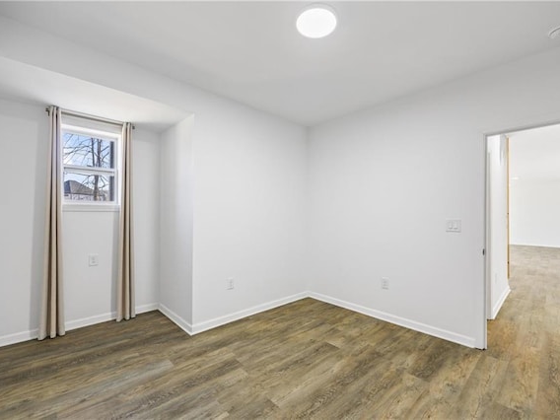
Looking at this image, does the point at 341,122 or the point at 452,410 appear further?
the point at 341,122

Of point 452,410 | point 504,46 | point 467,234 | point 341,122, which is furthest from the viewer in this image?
point 341,122

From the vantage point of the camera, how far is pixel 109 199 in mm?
3363

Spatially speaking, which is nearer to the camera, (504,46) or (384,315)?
(504,46)

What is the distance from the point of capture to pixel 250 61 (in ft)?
8.09

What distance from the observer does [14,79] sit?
224cm

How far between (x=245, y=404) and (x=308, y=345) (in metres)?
0.97

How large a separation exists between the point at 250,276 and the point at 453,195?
2.49 metres

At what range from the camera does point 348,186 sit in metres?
3.70

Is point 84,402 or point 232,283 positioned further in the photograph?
point 232,283

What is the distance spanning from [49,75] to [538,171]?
11122mm

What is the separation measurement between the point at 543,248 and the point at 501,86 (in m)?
11.2

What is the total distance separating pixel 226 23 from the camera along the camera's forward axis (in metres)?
1.97

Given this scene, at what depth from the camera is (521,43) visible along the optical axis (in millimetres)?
2155

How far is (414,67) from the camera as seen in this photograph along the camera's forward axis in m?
2.53

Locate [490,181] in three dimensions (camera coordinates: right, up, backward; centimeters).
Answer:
(251, 33, -321)

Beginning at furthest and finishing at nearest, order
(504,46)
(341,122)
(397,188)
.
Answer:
(341,122)
(397,188)
(504,46)

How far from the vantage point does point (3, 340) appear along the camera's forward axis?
2.58 metres

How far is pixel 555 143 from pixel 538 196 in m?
8.27

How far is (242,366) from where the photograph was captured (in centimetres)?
228

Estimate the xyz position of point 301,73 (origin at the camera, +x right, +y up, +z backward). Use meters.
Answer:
(0.21, 1.35, -2.66)

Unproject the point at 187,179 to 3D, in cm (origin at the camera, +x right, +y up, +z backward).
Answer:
(-105, 34, -307)

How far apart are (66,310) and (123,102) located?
2319 mm
